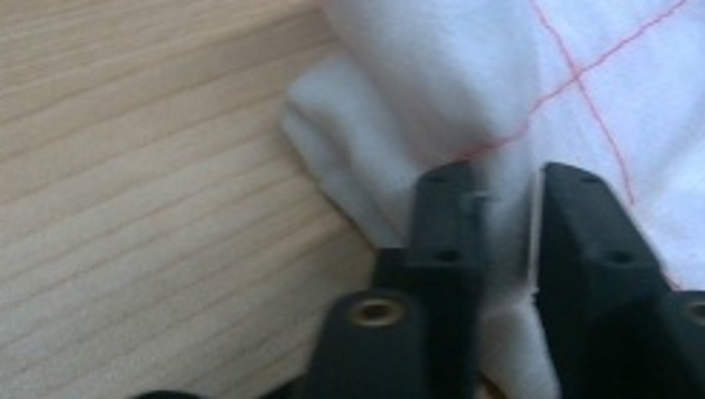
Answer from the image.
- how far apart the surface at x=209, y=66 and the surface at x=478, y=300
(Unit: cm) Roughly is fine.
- 9 cm.
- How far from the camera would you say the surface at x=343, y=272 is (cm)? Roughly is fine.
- 12 cm.
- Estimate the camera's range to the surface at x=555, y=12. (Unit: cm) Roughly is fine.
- 11 cm.
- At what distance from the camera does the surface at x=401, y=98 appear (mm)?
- 96 mm.
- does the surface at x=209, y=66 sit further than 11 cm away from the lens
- Yep.
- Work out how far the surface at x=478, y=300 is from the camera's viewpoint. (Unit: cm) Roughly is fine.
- 8 cm.
